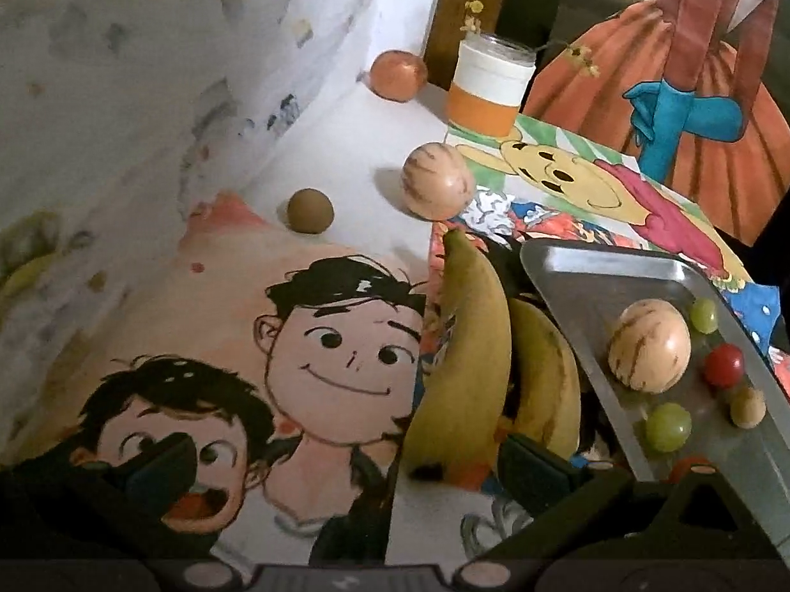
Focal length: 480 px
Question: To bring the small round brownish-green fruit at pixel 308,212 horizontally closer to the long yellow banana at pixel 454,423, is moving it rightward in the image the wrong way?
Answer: no

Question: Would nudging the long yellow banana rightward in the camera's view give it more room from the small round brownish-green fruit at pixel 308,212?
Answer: yes

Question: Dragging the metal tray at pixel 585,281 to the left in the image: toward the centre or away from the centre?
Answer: toward the centre

